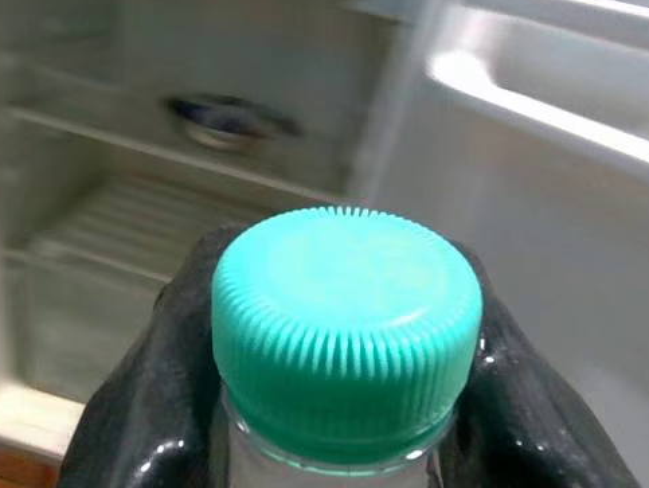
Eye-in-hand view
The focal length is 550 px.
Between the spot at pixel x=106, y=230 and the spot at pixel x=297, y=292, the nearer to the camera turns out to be the spot at pixel x=297, y=292.
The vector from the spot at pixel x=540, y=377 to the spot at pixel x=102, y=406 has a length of 5.0 cm.
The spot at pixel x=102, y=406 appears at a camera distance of 5.8 cm.
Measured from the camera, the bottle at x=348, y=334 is 5.7 cm away.
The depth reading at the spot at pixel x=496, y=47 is 27.5 cm.
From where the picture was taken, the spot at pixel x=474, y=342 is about 6.4 cm away.
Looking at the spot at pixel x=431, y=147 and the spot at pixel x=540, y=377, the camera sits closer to the spot at pixel x=540, y=377.
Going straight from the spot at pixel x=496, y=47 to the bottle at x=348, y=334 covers 25.6 cm.
